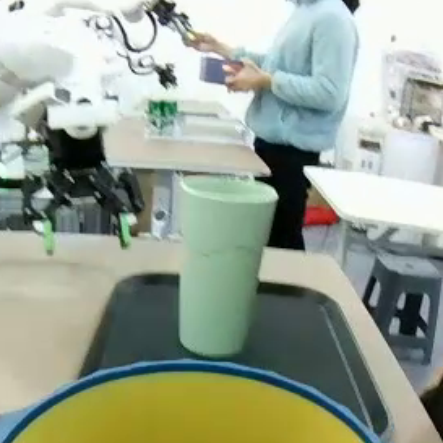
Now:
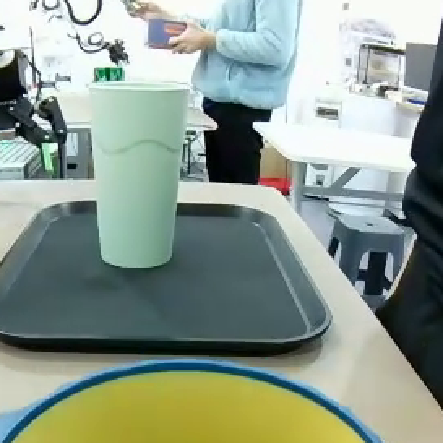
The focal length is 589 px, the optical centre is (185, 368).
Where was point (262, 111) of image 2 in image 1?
[311, 153]
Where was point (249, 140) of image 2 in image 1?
[298, 184]
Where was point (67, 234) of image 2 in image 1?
[142, 308]
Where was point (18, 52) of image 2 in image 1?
[102, 127]
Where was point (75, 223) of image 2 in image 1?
[149, 296]
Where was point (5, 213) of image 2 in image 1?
[80, 276]
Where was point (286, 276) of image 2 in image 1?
[350, 372]
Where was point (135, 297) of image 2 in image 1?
hidden
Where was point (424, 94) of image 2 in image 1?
out of view
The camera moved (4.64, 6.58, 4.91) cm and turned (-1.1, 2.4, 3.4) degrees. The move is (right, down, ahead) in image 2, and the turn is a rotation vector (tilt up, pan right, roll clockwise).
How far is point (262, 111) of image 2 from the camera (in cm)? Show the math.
Same point in image 1: (311, 153)
Lens distortion: too large to triangulate
Depth: about 166.5 cm
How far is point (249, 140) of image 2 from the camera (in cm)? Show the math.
Same point in image 1: (298, 184)
Lens distortion: too large to triangulate
Depth: about 170.6 cm
